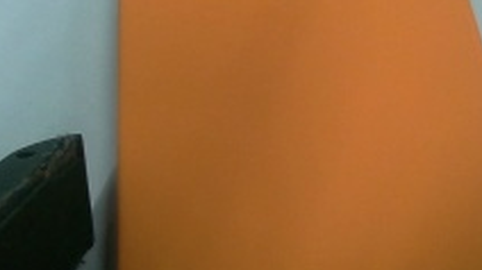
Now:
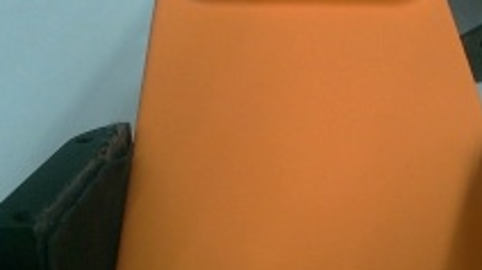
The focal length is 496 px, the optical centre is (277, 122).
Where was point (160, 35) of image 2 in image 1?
moved
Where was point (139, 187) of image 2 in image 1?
moved
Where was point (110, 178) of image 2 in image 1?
on the gripper
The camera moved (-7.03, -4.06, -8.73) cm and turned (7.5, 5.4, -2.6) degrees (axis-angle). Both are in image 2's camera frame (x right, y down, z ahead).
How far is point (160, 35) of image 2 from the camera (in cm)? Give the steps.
Match in image 1: it moved, so can't triangulate
Estimated depth ≈ 10.8 cm
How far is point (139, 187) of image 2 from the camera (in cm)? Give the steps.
Match in image 1: it moved, so can't triangulate
Estimated depth ≈ 8.7 cm
